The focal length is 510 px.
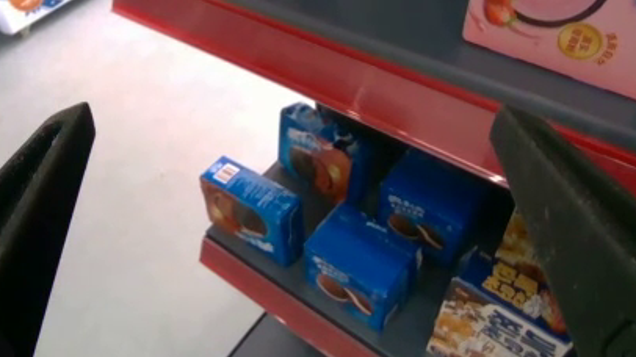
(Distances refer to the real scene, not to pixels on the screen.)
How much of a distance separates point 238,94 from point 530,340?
1.245 m

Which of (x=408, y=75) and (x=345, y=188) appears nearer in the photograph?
(x=408, y=75)

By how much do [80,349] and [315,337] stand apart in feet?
2.344

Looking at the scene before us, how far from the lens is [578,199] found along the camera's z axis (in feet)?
0.327

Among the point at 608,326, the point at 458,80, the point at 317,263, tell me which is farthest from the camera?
the point at 317,263

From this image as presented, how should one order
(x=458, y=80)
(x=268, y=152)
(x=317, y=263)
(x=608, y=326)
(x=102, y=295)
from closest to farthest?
1. (x=608, y=326)
2. (x=458, y=80)
3. (x=317, y=263)
4. (x=102, y=295)
5. (x=268, y=152)

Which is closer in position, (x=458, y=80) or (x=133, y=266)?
(x=458, y=80)

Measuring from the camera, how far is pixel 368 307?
0.601 meters

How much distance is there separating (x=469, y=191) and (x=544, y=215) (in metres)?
0.547

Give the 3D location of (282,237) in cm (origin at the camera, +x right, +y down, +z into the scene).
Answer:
(-4.3, 7.2, 63.9)

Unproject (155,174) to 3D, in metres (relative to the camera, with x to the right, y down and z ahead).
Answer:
(-0.453, -0.010, 1.404)

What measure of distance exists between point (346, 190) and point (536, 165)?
587 millimetres

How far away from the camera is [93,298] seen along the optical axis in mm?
1179

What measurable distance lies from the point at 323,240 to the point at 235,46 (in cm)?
30.2

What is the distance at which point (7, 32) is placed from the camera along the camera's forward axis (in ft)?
5.918

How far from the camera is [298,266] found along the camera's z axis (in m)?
0.670

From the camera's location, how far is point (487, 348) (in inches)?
20.98

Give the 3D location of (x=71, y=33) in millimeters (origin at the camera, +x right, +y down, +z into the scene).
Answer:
(-929, -549, 1816)

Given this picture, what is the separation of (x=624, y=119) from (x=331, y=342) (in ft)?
1.503

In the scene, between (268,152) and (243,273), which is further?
(268,152)

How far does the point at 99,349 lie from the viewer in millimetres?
1104

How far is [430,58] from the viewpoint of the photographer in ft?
0.997

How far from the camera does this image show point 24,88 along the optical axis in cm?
163.7
